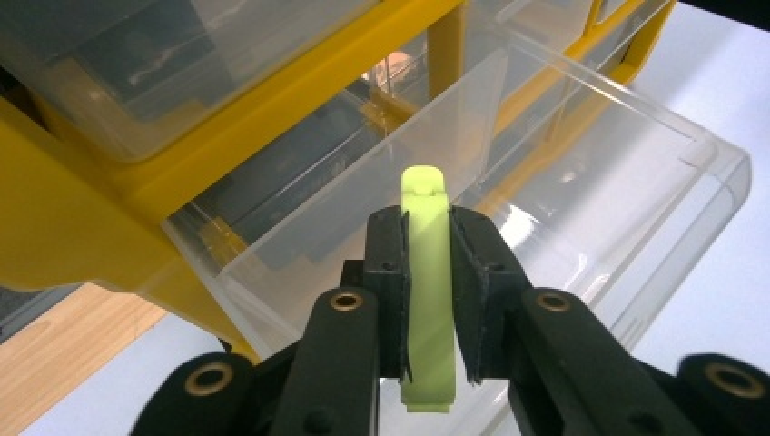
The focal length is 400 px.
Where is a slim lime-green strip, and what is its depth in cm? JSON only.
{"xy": [429, 391], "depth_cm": 8.1}
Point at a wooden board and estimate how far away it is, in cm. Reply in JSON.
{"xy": [66, 346], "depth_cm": 32.5}
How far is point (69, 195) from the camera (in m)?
0.073
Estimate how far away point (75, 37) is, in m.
0.070
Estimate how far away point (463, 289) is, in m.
0.083
